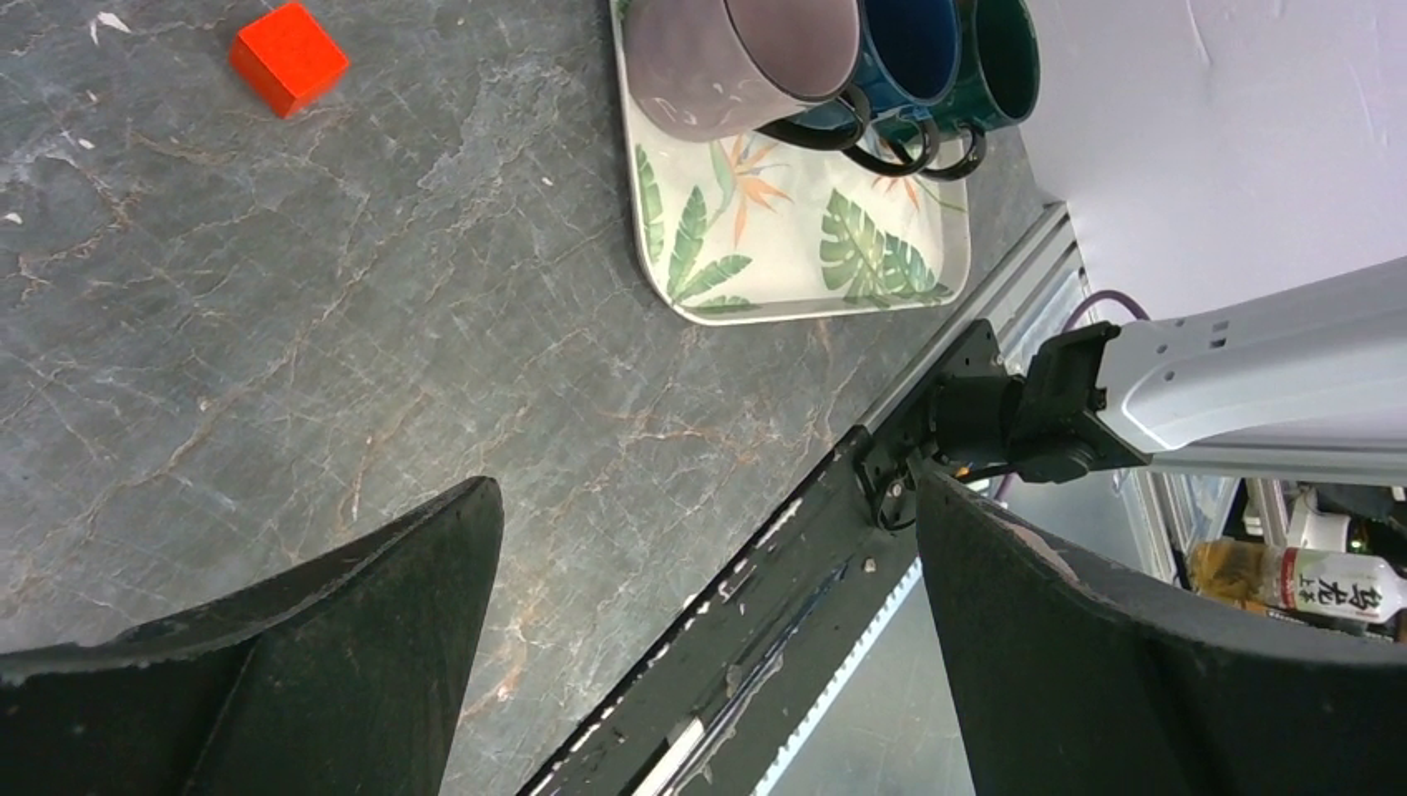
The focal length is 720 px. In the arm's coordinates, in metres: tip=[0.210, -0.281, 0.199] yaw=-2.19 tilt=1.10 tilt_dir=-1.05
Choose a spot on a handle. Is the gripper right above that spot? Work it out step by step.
Handle: pixel (837, 140)
Where the gripper would land: (414, 468)
Gap right in the picture ≈ 0.190 m
Gap up in the picture ≈ 0.168 m
Picture right, in the arm's axes = (cos(yaw), sin(yaw)) = (cos(-2.19), sin(-2.19)) = (-0.580, -0.814)
Picture up, in the arm's axes = (-sin(yaw), cos(yaw)) = (0.814, -0.580)
Move = gap right * picture right + gap up * picture up = 0.190 * (-0.580, -0.814) + 0.168 * (0.814, -0.580) = (0.027, -0.252) m
Goal = tip + move = (0.210, -0.281) + (0.027, -0.252) = (0.237, -0.533) m
Distance to move = sqrt(0.027^2 + (-0.252)^2) = 0.253 m
Lined up (within 0.02 m)? 0.253 >= 0.02, so no
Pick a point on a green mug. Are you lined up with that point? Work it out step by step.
Green mug: pixel (989, 100)
Where the gripper would land: (414, 468)
Gap right in the picture ≈ 0.294 m
Gap up in the picture ≈ 0.212 m
Picture right, in the arm's axes = (cos(yaw), sin(yaw)) = (cos(-2.19), sin(-2.19)) = (-0.580, -0.814)
Picture up, in the arm's axes = (-sin(yaw), cos(yaw)) = (0.814, -0.580)
Move = gap right * picture right + gap up * picture up = 0.294 * (-0.580, -0.814) + 0.212 * (0.814, -0.580) = (0.002, -0.362) m
Goal = tip + move = (0.210, -0.281) + (0.002, -0.362) = (0.212, -0.643) m
Distance to move = sqrt(0.002^2 + (-0.362)^2) = 0.362 m
Lined up (within 0.02 m)? 0.362 >= 0.02, so no
